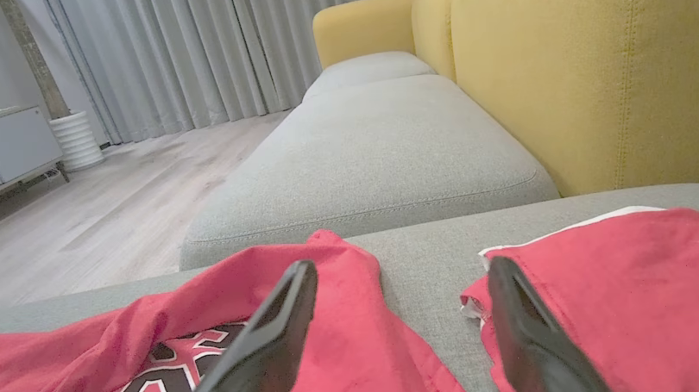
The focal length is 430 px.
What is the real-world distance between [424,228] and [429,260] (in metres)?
0.083

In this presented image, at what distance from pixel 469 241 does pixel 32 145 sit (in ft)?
9.731

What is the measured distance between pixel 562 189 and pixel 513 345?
2.054 feet

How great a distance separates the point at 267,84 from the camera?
3.625 metres

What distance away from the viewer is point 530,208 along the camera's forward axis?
410 millimetres

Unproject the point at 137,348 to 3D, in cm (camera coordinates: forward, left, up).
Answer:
(27.2, 13.3, -9.6)

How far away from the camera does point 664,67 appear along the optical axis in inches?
17.69

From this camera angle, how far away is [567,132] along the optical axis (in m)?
0.598

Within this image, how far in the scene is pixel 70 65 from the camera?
143.42 inches

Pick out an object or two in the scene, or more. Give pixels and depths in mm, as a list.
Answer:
- red garment (672, 342): 165 mm

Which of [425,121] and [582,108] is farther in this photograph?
[425,121]

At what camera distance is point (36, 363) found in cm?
28.6

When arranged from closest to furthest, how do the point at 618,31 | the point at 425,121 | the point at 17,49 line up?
the point at 618,31 < the point at 425,121 < the point at 17,49

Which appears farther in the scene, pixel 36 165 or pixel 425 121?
pixel 36 165

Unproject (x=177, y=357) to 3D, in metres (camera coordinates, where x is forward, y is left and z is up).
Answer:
(0.275, 0.110, -0.104)

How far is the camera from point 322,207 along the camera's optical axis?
593mm

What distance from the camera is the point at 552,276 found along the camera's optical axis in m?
0.221

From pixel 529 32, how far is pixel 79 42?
3836 mm
